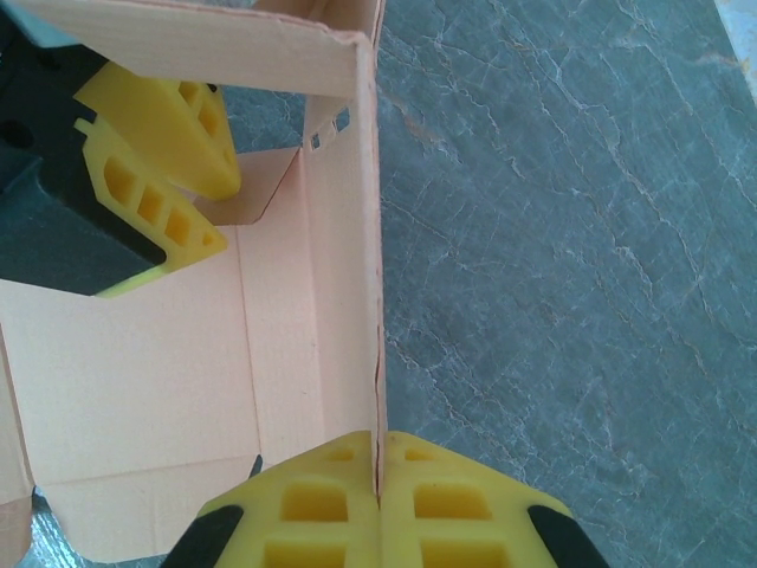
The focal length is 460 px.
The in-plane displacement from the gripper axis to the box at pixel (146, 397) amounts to 111 mm to the left and 70 mm down.
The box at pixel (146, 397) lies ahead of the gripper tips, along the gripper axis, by 100 mm.
